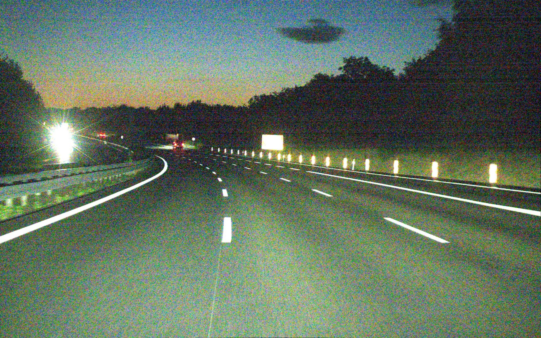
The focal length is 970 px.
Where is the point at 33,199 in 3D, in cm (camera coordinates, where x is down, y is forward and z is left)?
(93, 2674, 650)

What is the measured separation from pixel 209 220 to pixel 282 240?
4.81 m

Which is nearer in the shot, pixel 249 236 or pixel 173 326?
pixel 173 326

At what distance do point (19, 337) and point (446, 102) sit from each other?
70779 millimetres

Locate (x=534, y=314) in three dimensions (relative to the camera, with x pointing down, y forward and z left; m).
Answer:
(1.43, 9.31, -2.57)

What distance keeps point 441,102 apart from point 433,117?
15.8 ft

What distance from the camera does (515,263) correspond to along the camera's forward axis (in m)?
13.7

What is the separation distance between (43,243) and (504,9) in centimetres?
5088

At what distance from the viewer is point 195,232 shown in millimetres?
18457

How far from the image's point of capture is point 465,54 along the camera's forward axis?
199 feet

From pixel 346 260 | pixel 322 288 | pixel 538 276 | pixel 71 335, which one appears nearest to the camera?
pixel 71 335

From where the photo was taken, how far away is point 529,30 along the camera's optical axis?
58376 millimetres

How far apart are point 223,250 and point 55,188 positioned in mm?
13907

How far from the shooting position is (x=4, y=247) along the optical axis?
15837 mm

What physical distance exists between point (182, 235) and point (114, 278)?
6184mm

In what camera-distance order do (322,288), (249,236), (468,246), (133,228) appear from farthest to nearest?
(133,228), (249,236), (468,246), (322,288)

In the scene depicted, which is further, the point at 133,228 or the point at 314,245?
the point at 133,228

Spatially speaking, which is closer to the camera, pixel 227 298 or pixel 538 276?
pixel 227 298

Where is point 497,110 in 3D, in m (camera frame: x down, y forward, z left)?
(-3.37, 59.85, -14.16)

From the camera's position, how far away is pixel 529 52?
191 ft

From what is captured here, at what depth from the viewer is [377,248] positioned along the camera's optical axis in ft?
51.4

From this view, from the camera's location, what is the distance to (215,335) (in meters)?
8.20

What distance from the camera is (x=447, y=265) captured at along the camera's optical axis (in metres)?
13.5
